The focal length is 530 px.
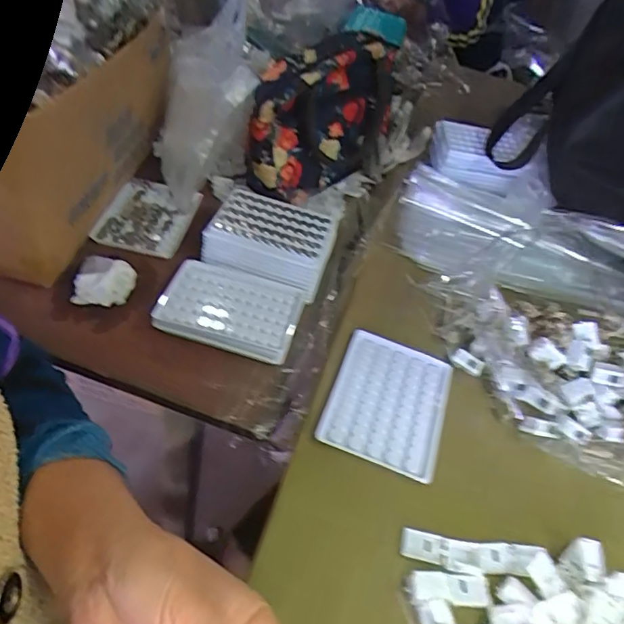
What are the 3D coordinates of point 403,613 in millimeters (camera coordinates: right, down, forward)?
(60, 197, 349)

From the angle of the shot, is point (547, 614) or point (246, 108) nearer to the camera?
point (547, 614)

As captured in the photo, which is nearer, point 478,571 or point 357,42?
point 478,571

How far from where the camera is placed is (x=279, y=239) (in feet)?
1.871

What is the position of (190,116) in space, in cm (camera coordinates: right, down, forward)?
(-14.2, -22.8, 62.5)

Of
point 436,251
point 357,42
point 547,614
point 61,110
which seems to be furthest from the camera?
point 357,42

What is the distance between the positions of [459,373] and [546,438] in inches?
3.54

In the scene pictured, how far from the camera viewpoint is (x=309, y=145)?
653 millimetres

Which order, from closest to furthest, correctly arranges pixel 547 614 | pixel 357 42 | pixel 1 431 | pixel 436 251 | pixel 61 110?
1. pixel 1 431
2. pixel 547 614
3. pixel 61 110
4. pixel 436 251
5. pixel 357 42

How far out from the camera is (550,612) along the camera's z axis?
0.345 metres

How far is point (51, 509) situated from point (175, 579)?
0.093m

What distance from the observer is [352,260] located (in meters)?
0.596

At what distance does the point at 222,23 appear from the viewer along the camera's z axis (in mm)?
734

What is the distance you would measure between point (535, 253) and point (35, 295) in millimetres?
557

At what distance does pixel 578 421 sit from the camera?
1.527ft

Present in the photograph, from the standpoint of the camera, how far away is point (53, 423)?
1.112ft

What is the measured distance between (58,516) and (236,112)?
0.455m

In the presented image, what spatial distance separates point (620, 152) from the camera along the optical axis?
0.564m

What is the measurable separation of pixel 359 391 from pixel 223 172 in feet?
1.274

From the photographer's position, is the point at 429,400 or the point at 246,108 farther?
the point at 246,108

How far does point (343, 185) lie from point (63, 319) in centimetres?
38.7

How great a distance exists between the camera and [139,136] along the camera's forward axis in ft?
2.134

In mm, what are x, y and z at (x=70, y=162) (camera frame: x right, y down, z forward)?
(-239, -148, 528)
